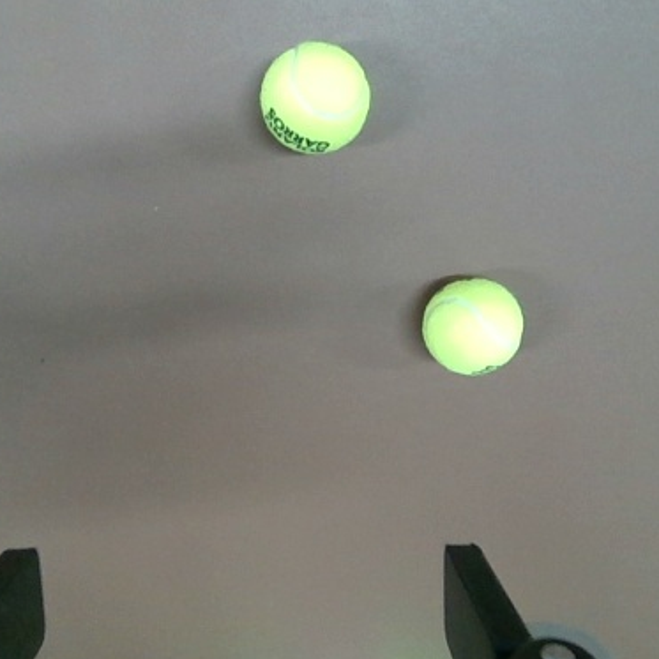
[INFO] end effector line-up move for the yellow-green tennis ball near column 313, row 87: right by 2.8 cm, up by 16.2 cm
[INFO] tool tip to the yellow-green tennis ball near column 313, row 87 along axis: 25.7 cm
